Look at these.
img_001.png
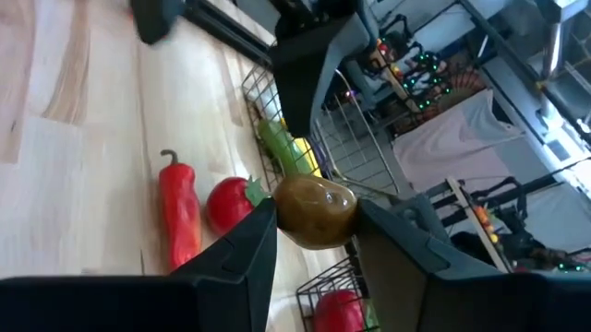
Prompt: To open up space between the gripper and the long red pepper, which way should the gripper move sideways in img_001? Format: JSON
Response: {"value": "right"}

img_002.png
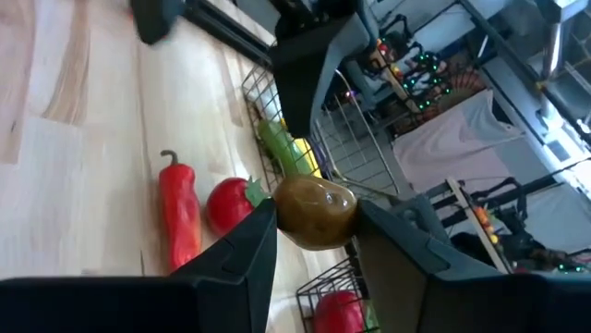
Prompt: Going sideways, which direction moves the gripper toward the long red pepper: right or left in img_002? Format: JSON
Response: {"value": "left"}

